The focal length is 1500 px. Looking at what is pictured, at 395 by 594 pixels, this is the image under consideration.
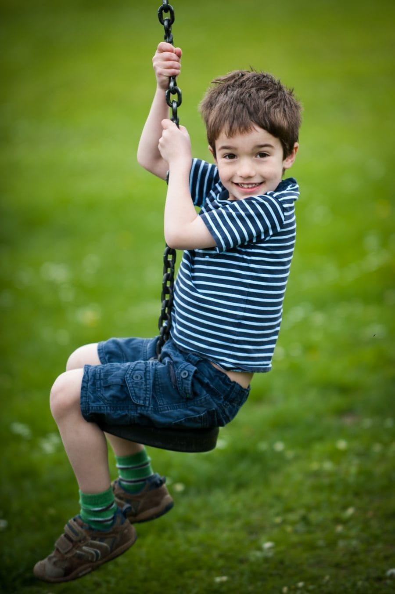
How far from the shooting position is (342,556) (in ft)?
31.4

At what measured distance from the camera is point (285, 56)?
47812 millimetres

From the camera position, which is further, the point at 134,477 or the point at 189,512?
the point at 189,512

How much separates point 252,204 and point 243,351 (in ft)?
2.35

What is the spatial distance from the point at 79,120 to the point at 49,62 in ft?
38.9

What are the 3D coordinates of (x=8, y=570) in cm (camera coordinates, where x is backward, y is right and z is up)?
(-1002, -126, -182)

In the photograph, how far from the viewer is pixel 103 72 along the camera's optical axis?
4856 centimetres

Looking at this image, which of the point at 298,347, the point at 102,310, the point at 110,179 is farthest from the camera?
the point at 110,179

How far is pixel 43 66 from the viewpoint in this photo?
168 feet

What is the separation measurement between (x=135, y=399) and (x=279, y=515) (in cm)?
454

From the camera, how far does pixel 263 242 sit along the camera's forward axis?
21.1 ft

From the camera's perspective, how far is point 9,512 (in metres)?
11.6

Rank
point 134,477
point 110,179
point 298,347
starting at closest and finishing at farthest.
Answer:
point 134,477 → point 298,347 → point 110,179

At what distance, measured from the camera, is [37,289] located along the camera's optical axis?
21.9 meters

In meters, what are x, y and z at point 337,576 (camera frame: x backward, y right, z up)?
(-9.14, 0.85, -1.70)

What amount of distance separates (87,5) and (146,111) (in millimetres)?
25409

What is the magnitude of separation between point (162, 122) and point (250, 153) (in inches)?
26.4

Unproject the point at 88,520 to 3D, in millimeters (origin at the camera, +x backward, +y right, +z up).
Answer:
(-6691, -484, -995)

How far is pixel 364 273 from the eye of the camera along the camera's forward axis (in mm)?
19781

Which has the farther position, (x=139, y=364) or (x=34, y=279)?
(x=34, y=279)

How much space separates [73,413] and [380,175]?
879 inches

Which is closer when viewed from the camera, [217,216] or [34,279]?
[217,216]

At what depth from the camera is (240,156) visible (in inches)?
249
